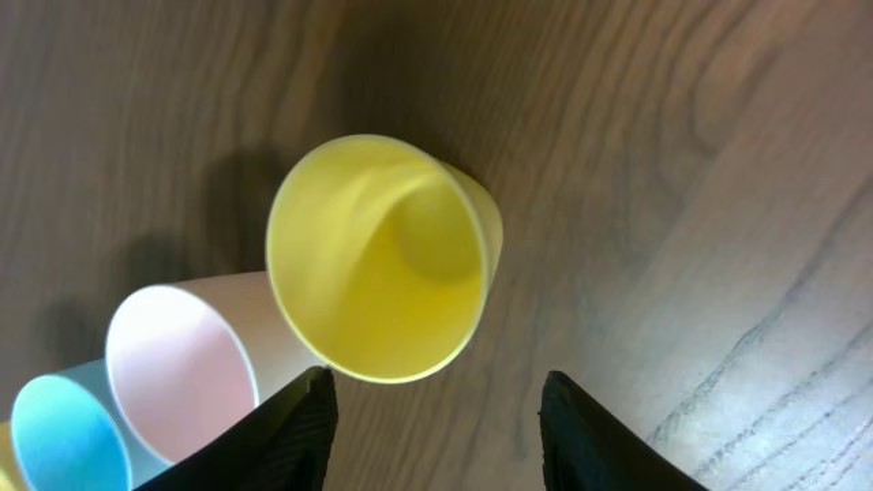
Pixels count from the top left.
Considering the pink cup at pixel (x=208, y=352) and the light blue cup at pixel (x=79, y=452), the one nearest the gripper tips turns out to be the pink cup.
The side of the gripper that the yellow cup at pixel (x=386, y=227) is on is the left.
The camera is separated from the yellow cup at pixel (x=386, y=227) by 0.207 m.
